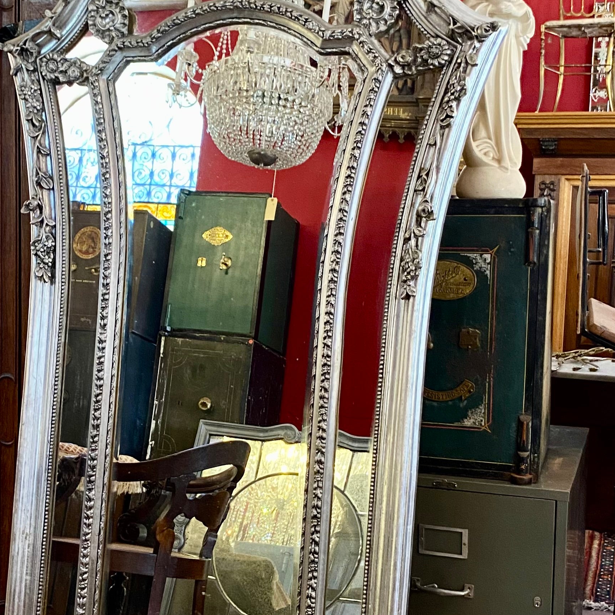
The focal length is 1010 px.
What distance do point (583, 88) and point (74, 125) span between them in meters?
5.47

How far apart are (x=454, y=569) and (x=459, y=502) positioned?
16 cm

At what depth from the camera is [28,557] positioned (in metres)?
2.44

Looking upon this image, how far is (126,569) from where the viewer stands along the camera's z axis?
94.0 inches

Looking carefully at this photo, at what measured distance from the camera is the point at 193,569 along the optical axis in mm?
2361

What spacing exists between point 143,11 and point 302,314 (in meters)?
0.83

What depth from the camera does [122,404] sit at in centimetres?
243

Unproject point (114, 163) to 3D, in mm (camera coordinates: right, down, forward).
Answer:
(-472, -352, 2458)

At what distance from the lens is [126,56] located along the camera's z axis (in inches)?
96.0

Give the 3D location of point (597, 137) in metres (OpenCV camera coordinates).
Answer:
(1.83, -1.07, 6.55)

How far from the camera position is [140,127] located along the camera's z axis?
2.47 meters

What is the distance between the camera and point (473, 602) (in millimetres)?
2407

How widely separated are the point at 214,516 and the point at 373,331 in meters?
0.58

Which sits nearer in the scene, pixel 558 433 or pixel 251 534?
pixel 251 534

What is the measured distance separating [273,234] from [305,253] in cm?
10

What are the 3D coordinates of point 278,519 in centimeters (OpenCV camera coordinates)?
(-7, 49, 231)

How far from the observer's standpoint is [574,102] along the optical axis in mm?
7273

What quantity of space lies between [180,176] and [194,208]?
84mm

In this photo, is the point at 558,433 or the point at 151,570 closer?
the point at 151,570

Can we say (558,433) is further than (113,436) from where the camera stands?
Yes

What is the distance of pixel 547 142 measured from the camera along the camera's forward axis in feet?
21.7
